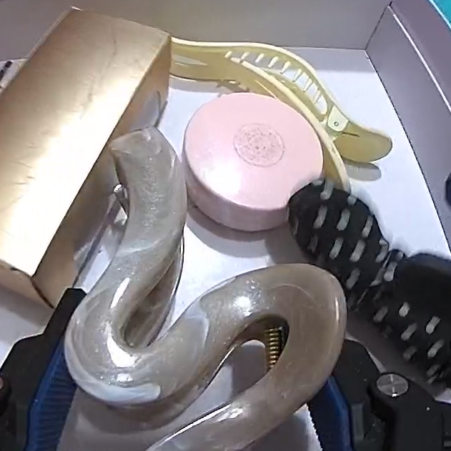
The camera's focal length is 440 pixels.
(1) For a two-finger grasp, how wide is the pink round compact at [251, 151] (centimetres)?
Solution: 4.4 centimetres
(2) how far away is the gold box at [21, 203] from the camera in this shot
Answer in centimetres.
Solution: 11.5 centimetres
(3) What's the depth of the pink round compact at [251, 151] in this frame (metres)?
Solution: 0.148 metres
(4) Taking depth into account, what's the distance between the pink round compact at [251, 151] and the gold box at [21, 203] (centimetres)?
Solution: 7.7 centimetres
